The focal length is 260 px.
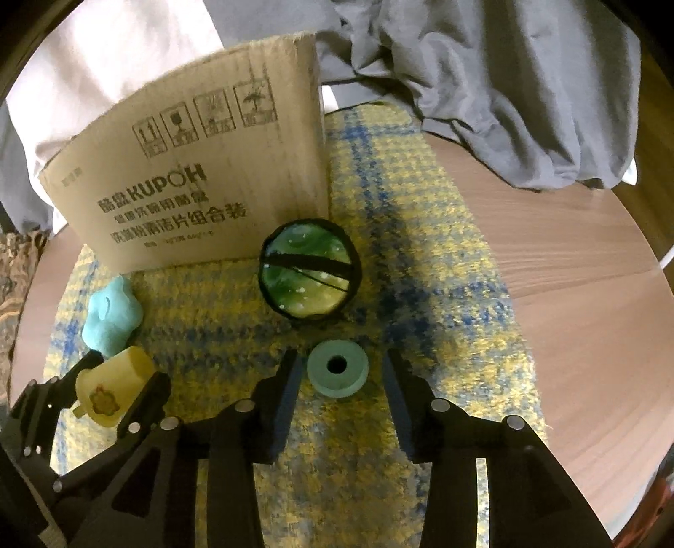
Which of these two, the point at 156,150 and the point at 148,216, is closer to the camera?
the point at 156,150

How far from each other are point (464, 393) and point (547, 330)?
0.09 meters

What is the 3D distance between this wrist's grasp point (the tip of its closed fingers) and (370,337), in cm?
3.4

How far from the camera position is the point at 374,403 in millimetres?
136

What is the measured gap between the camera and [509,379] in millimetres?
133

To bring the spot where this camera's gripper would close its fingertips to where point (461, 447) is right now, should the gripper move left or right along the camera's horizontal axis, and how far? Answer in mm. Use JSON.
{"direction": "right", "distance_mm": 30}

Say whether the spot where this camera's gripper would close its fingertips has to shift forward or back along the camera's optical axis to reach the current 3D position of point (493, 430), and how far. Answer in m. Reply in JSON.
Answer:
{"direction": "back", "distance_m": 0.069}

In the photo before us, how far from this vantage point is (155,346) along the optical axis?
0.16 metres

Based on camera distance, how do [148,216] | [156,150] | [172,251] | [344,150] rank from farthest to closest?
[344,150]
[172,251]
[148,216]
[156,150]

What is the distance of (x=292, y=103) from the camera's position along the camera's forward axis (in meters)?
0.09

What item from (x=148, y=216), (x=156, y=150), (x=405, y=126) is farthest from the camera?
(x=405, y=126)

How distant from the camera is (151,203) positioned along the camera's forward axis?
0.432 feet

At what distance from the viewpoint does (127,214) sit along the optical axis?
0.13 m

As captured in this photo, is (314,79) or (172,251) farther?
(172,251)

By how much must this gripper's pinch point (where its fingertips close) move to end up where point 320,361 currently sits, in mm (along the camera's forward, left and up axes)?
(6, 12, -2)

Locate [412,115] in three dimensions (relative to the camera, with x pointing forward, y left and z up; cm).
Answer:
(32.3, -10.8, 26.5)

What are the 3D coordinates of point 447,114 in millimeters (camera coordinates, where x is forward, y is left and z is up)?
(268, -141, 233)

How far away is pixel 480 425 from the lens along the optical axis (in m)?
0.06

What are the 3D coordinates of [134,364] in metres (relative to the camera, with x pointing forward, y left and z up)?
(0.108, 0.116, -0.042)

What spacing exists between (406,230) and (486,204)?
0.347ft

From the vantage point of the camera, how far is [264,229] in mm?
165

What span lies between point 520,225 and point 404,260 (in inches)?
5.50

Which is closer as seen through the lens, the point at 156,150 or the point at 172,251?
the point at 156,150

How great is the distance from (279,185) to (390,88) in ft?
1.22

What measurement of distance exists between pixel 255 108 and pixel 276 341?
0.13 metres

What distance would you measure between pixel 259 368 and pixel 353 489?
0.09 m

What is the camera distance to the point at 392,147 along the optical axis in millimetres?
272
